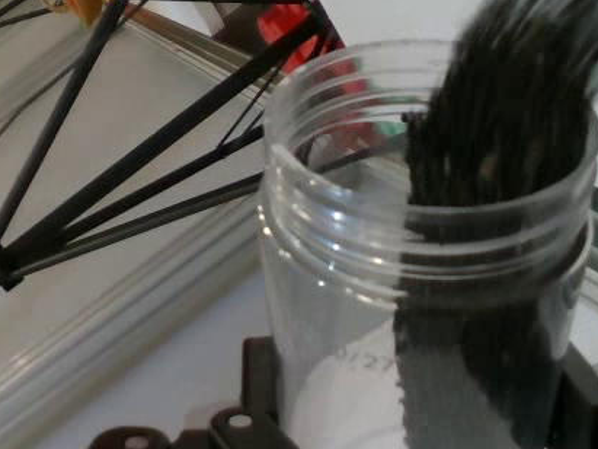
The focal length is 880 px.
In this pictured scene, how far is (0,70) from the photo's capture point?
328.7cm

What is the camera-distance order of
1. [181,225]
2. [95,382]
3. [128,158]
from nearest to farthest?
[128,158], [95,382], [181,225]

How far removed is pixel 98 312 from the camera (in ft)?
3.694

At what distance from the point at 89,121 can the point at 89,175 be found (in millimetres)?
352

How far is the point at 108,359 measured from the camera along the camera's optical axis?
1.116 metres

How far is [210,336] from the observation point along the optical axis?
3.527 ft

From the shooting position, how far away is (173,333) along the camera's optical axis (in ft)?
3.689

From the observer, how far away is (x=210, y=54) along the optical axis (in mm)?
1778

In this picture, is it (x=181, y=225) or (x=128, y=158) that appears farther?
(x=181, y=225)

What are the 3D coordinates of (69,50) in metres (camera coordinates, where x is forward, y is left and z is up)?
(2.901, 0.766, 0.581)

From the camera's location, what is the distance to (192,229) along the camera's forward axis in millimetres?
1153

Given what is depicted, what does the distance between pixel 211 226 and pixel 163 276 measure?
0.294 feet

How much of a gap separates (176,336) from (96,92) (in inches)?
53.42

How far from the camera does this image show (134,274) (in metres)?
1.149

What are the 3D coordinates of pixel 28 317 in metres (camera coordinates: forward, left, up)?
(1.390, 0.434, -0.149)

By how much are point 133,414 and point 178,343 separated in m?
0.113

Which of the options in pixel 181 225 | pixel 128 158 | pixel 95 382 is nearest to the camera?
pixel 128 158

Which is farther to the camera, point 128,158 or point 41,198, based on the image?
point 41,198

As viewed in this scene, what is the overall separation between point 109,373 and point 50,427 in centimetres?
9.7

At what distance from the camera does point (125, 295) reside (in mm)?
1127

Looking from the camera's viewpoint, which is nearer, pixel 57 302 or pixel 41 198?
pixel 57 302

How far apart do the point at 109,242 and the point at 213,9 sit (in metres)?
0.548

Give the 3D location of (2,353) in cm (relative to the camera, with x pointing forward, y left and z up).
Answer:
(134.2, 46.0, -20.0)
